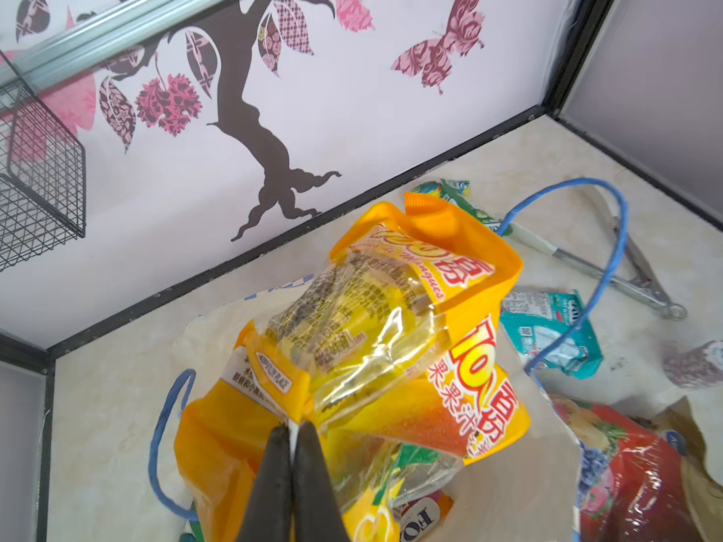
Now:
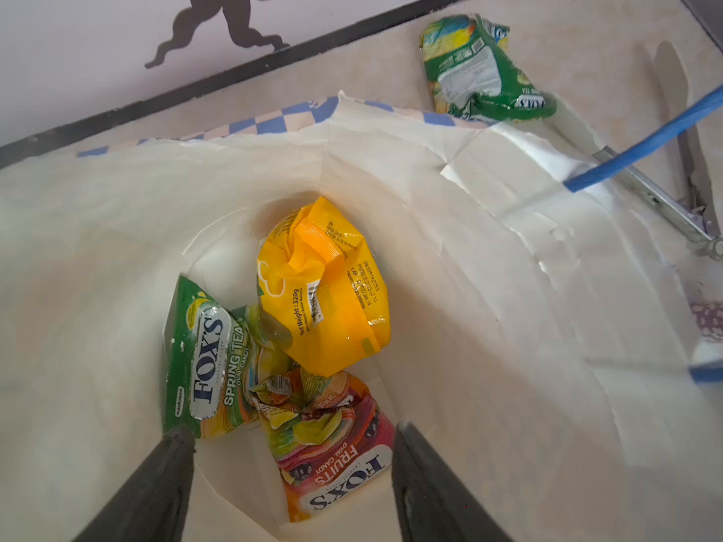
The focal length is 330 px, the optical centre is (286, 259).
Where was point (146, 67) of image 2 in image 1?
[231, 240]
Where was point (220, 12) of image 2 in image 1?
[276, 203]
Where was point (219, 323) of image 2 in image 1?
hidden
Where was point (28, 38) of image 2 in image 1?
[168, 237]
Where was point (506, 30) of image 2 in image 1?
[467, 183]
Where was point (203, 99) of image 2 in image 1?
[268, 254]
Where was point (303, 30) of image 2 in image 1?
[330, 202]
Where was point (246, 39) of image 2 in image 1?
[293, 214]
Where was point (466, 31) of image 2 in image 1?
[437, 191]
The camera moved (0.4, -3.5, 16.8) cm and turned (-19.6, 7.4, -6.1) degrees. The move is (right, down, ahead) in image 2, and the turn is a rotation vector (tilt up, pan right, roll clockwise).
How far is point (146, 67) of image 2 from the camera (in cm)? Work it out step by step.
Match in image 1: (231, 240)
Lens distortion: small, but non-square pixels can throw off triangulation
Depth by eye: about 43.0 cm
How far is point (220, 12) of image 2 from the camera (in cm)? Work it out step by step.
Match in image 1: (276, 203)
Lens distortion: small, but non-square pixels can throw off triangulation
Depth by eye: about 40.5 cm
